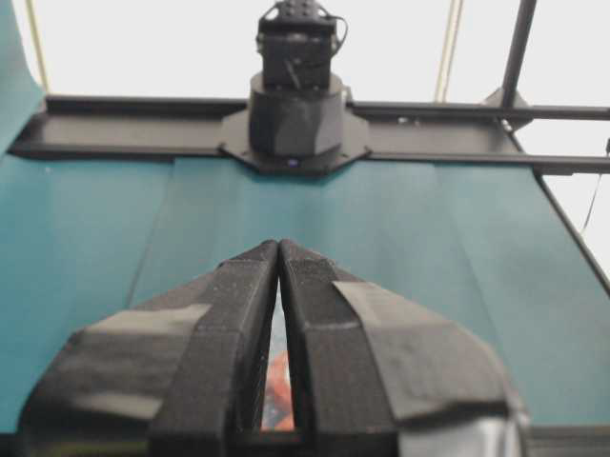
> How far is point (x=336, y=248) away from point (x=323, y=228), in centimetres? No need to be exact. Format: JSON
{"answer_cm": 4}
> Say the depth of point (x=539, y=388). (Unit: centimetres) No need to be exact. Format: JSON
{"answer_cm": 44}
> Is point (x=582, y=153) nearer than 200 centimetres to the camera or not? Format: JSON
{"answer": true}
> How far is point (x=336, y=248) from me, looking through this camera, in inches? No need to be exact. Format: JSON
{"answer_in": 24}
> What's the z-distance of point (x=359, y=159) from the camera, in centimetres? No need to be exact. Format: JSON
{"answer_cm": 77}
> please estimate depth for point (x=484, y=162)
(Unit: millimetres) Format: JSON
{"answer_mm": 769}
